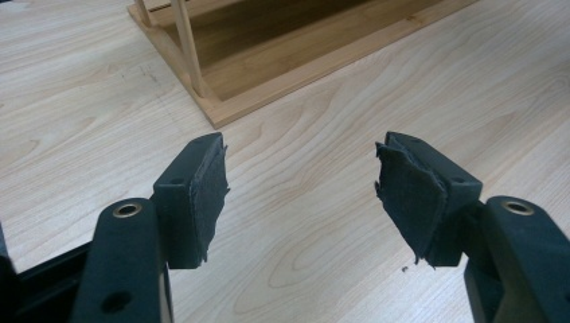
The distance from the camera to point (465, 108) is 31.8 centimeters.
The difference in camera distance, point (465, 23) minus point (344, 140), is 12.1 centimeters.
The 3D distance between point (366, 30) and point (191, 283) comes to 34.8 centimeters.
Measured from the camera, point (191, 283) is 20.8 centimeters away.
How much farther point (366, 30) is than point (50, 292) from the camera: 31.1 centimeters.
